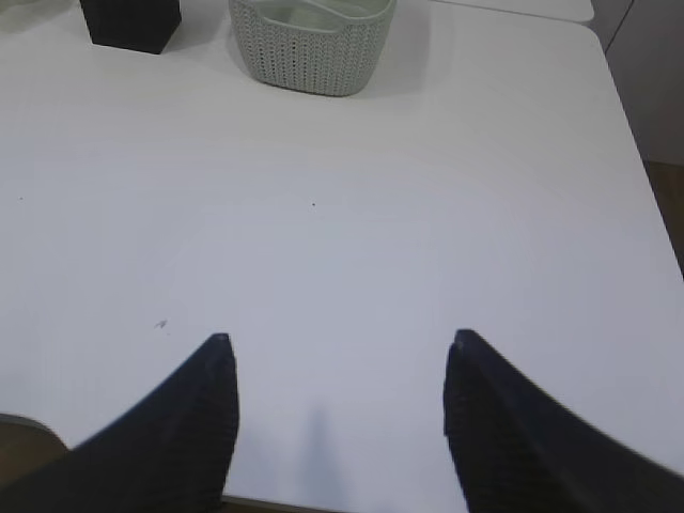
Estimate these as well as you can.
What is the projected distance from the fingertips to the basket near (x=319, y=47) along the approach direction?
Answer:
39.6 cm
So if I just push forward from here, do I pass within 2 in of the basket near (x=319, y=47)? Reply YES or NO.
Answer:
YES
